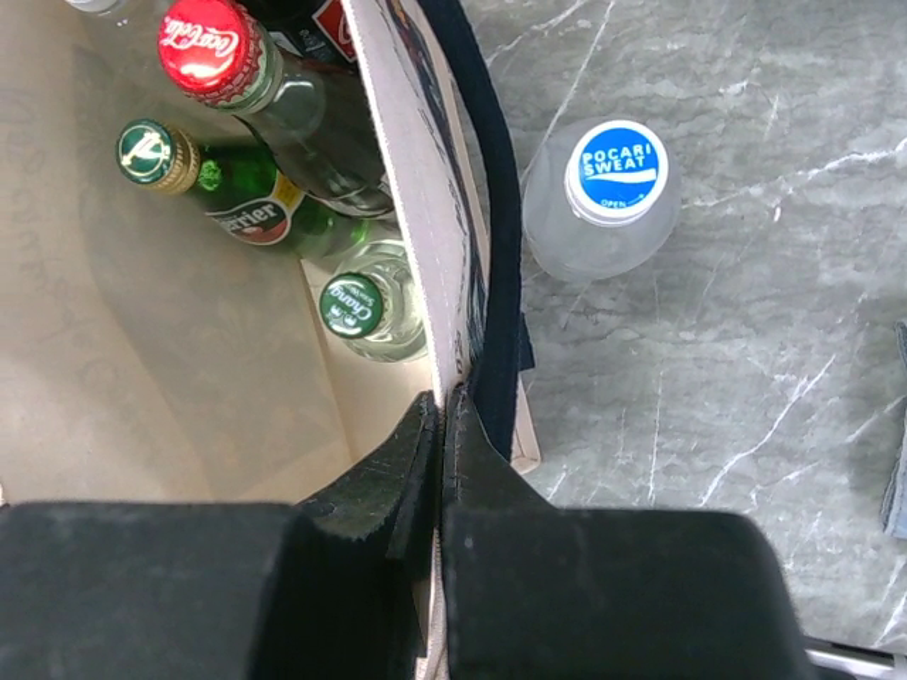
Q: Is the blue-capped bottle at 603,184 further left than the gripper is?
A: no
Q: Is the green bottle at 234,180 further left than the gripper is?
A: yes
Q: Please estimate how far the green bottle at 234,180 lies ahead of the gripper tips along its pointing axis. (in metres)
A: around 0.134 m
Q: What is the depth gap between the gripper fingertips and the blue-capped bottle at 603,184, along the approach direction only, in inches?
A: around 2.5 in
